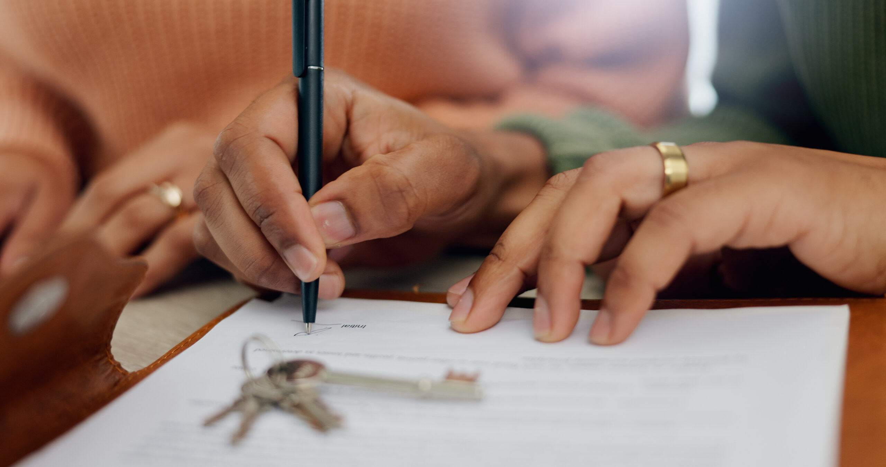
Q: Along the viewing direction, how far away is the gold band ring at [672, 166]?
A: 24.9 cm
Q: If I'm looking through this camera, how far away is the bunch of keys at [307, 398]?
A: 21.0 cm
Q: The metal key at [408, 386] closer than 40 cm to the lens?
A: yes
